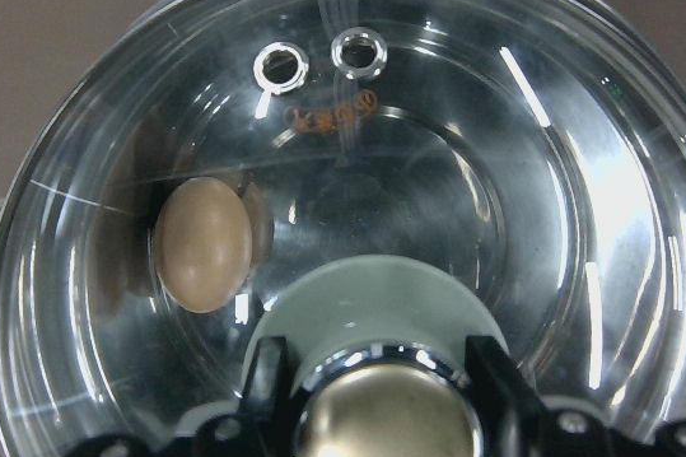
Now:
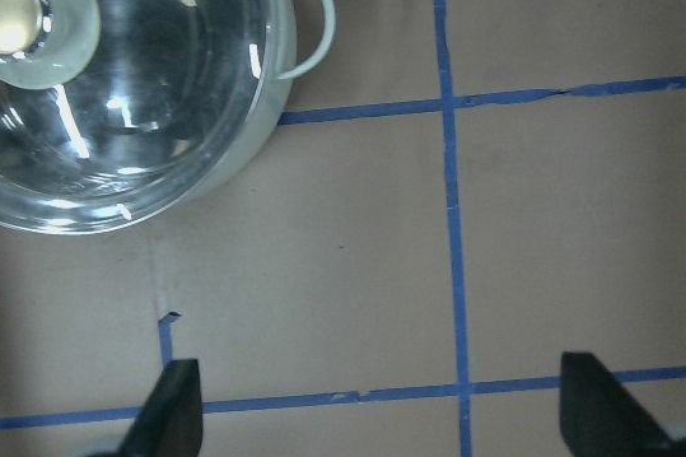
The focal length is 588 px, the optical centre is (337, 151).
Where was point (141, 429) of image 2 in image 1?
on the gripper
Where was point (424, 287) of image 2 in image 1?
out of view
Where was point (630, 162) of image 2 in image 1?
out of view
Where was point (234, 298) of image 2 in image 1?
out of view
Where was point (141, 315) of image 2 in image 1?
out of view
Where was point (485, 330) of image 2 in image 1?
out of view
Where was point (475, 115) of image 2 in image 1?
out of view
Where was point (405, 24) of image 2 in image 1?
out of view
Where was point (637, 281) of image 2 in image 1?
out of view
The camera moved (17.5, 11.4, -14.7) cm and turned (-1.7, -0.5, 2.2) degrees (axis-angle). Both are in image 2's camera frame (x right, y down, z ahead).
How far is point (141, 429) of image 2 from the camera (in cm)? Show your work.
In image 1: it moves with the camera, so can't triangulate
Depth ~ 11.2 cm
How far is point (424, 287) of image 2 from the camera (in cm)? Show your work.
In image 1: out of view, so can't triangulate
Depth ~ 48.2 cm
